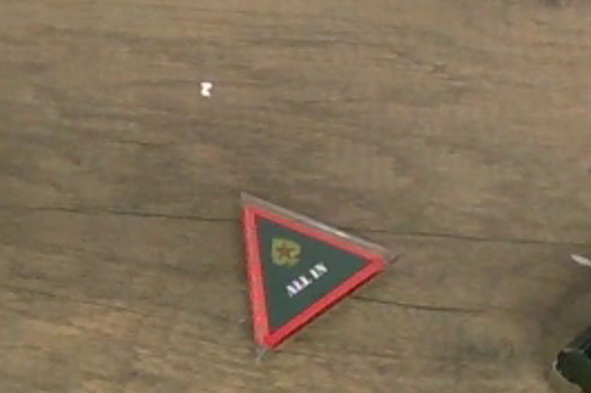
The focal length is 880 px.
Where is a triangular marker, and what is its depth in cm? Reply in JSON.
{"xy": [306, 264], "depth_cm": 35.3}
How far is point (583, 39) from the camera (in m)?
0.420
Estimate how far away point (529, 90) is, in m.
0.404
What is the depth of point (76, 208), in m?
0.372
